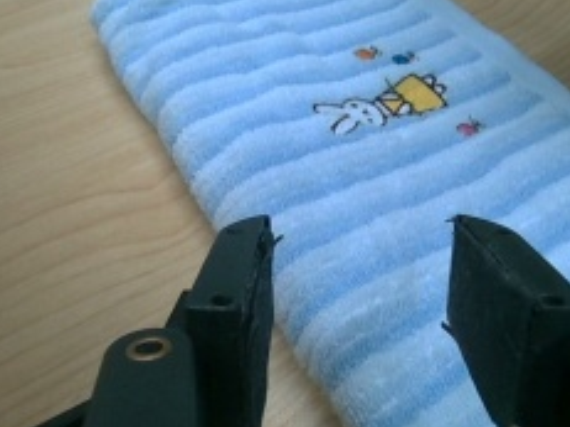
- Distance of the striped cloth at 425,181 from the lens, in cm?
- Its depth is about 18.8 centimetres.
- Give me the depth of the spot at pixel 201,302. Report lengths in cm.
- It's roughly 7.2 centimetres from the lens.
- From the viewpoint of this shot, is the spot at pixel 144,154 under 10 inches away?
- Yes
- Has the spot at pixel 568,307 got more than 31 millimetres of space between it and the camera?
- Yes
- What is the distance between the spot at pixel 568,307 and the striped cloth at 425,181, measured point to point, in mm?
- It comes to 124 millimetres.
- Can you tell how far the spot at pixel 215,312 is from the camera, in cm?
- The depth is 7.0 centimetres.
